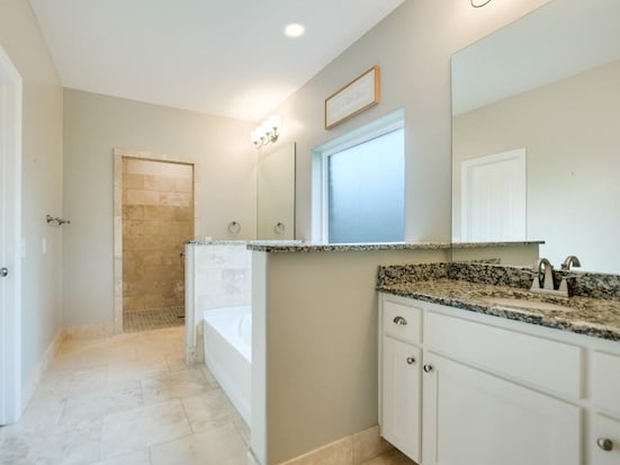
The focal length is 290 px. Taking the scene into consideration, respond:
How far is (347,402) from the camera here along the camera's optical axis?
4.47 feet

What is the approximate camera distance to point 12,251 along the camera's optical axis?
5.22 ft

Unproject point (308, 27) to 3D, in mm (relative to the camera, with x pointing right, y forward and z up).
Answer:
(-16, 2219, 1561)

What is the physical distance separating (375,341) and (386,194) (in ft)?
4.17

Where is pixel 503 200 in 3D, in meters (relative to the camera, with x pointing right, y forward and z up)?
(0.98, 1.53, 0.16)

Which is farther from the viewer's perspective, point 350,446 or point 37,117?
point 37,117

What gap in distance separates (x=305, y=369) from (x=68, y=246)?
10.2 feet

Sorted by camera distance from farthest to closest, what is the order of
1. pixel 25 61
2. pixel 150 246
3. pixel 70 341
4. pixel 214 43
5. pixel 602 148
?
pixel 150 246
pixel 70 341
pixel 214 43
pixel 25 61
pixel 602 148

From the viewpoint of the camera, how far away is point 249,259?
2.63 meters

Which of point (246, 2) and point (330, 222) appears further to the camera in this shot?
point (330, 222)

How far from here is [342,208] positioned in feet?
9.25

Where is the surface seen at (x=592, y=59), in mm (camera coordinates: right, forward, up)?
(1139, 1234, 702)

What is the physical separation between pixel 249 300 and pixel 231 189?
5.74 ft

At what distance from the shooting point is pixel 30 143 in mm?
1892

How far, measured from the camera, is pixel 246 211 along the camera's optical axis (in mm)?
3951

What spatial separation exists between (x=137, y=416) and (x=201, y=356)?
0.77 m

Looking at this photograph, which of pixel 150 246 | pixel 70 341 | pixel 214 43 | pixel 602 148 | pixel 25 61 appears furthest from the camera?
pixel 150 246

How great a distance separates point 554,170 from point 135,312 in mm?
4919

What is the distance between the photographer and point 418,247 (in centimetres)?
156

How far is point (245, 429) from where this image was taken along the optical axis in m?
1.61

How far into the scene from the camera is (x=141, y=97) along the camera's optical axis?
3199mm

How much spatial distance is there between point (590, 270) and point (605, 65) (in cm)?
81

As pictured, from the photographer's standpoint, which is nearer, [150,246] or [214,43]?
[214,43]
